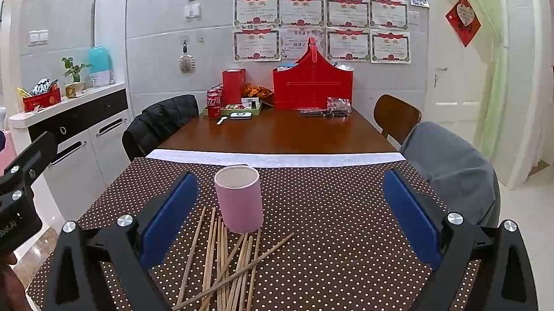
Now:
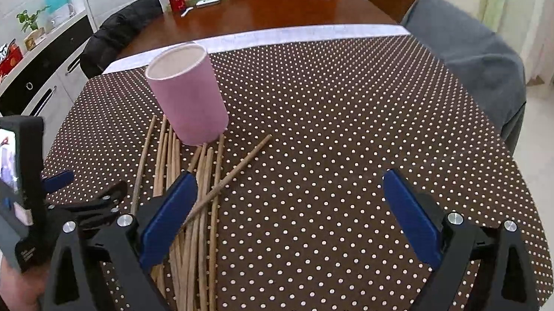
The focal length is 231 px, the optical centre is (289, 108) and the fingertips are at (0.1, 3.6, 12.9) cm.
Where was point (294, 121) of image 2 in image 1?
[310, 226]
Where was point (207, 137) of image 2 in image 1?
[249, 229]
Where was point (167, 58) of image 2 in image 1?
[229, 172]
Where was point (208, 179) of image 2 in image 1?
[249, 255]
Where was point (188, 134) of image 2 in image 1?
[236, 225]
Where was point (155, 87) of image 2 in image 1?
[220, 191]
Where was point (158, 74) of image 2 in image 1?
[221, 182]
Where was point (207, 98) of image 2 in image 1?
[255, 204]
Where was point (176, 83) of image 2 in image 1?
[236, 192]
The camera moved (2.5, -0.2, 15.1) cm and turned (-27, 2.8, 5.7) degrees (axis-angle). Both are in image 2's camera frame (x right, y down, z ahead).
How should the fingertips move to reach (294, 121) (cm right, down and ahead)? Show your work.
In image 1: (310, 226)
Lens distortion: too large to triangulate
Estimated depth: about 30.0 cm
Right of the camera = (x - centre x) * depth / focal length = (294 - 289) * 30.0 / 231 = 0.6 cm
Down from the camera = (y - centre y) * depth / focal length = (121 - 108) * 30.0 / 231 = 1.7 cm
Offset = (right, down, depth) - fingertips = (0.6, 1.7, 30.0) - (0.1, 3.6, 12.9) = (0.5, -1.9, 17.1) cm
Between the fingers? no
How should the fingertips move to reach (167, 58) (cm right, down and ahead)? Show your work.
In image 1: (229, 172)
Lens distortion: too large to triangulate
Estimated depth: about 25.8 cm
Right of the camera: about -15.5 cm
Down from the camera: about -6.2 cm
Offset = (right, down, depth) - fingertips = (-15.5, -6.2, 25.8) - (0.1, 3.6, 12.9) = (-15.6, -9.8, 12.9) cm
Between the fingers? no
